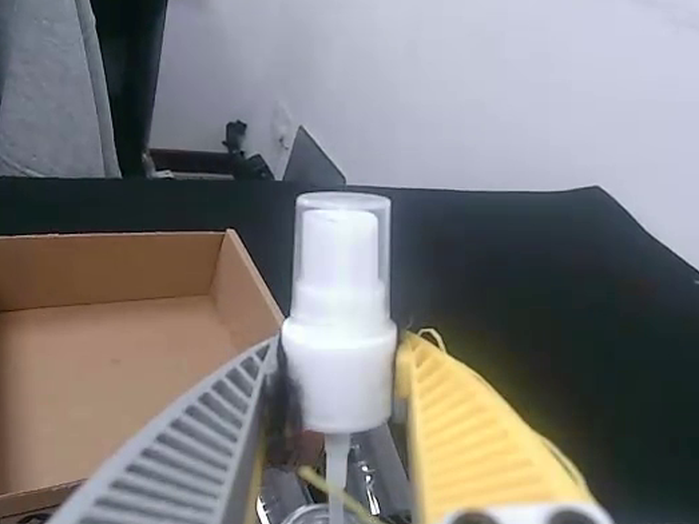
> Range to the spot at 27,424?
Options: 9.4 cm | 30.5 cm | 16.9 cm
30.5 cm
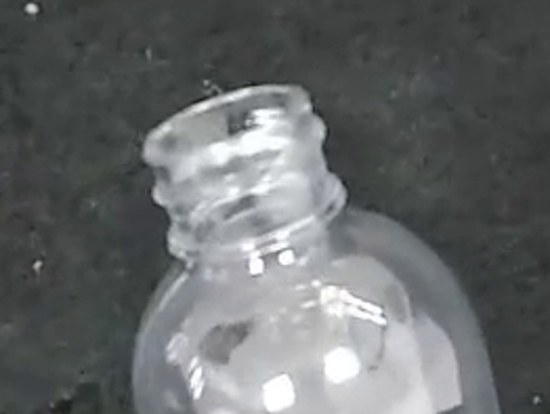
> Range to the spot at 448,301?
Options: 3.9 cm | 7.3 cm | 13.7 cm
13.7 cm
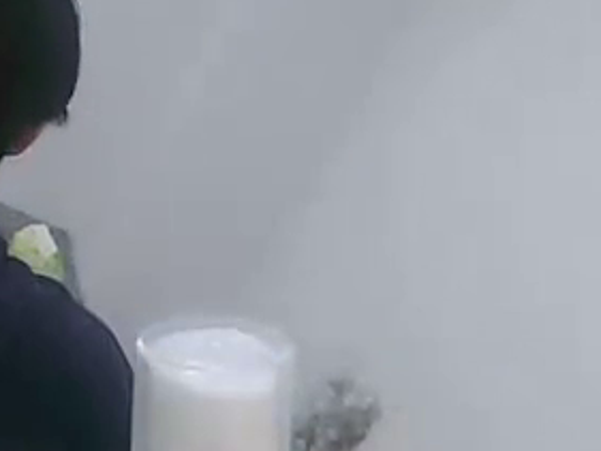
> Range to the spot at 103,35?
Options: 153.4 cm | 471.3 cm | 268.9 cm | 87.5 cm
268.9 cm
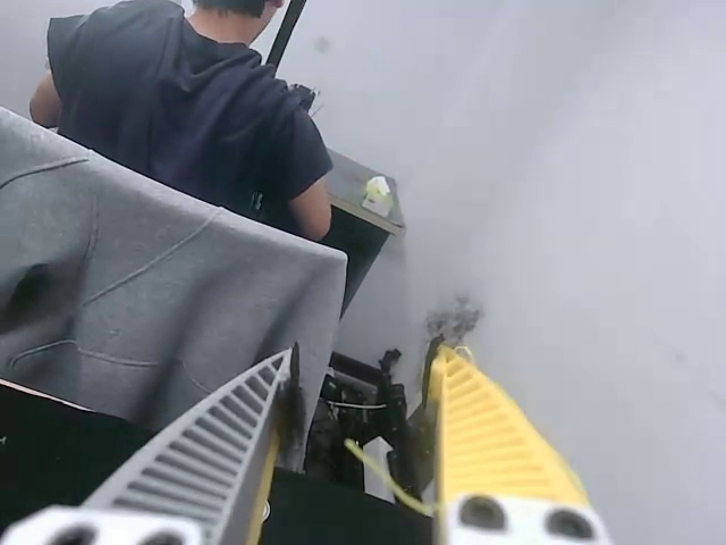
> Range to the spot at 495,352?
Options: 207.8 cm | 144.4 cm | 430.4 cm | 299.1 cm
144.4 cm
